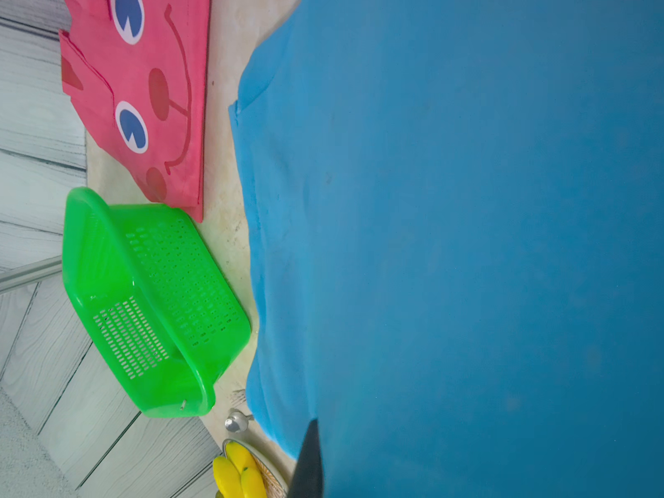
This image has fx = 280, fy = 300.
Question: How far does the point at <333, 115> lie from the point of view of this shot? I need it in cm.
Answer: 15.8

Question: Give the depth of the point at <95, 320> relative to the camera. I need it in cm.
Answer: 46.7

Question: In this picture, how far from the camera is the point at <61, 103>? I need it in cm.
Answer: 40.2

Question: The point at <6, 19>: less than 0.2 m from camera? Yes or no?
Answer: No

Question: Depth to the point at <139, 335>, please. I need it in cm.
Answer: 49.1

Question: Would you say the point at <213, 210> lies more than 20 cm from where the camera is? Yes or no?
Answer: Yes

